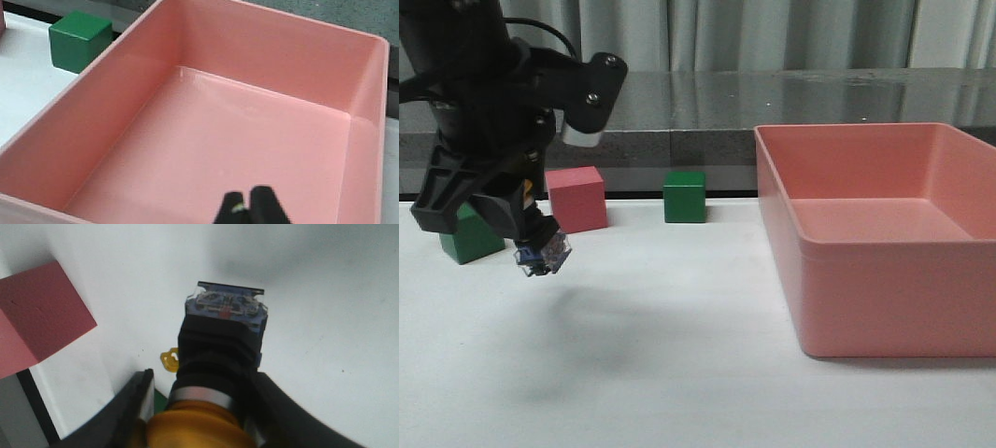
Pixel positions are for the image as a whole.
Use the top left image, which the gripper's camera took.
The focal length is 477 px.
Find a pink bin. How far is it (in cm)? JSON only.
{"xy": [180, 165], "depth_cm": 43.9}
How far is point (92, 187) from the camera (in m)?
0.404
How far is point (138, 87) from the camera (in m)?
0.471
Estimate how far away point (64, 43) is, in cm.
51.7
